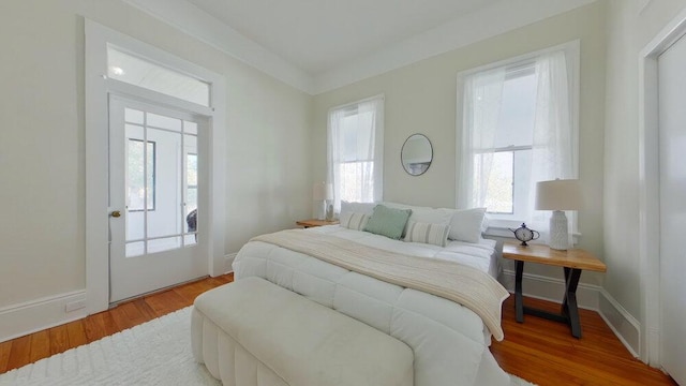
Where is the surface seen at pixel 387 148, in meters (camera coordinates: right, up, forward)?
(0.64, 0.64, 3.52)

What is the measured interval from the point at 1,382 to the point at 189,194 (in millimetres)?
1869

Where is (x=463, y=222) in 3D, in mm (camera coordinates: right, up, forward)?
(1199, -293, 2439)

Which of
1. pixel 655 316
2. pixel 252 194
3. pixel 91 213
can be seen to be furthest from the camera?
pixel 252 194

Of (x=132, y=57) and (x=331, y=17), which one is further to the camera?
(x=331, y=17)

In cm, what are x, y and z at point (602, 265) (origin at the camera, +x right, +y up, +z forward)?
(190, -53, 179)

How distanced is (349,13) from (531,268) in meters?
3.44

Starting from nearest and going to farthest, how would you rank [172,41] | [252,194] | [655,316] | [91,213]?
[655,316]
[91,213]
[172,41]
[252,194]

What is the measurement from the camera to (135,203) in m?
2.50

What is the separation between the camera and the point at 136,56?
245 cm

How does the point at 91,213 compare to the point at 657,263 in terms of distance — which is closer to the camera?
the point at 657,263

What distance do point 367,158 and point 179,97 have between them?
2463 mm

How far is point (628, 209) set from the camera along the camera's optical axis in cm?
183

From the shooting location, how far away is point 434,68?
3.11m

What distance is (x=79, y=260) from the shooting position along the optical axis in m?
2.11

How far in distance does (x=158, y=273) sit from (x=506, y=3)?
4.73 metres

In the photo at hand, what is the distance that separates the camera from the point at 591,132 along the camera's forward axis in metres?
2.28

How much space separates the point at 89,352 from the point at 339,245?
1834mm

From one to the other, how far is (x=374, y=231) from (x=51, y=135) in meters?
2.92

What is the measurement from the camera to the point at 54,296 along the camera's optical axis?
198 centimetres

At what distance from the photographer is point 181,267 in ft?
9.32

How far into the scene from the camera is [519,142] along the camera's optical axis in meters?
2.60
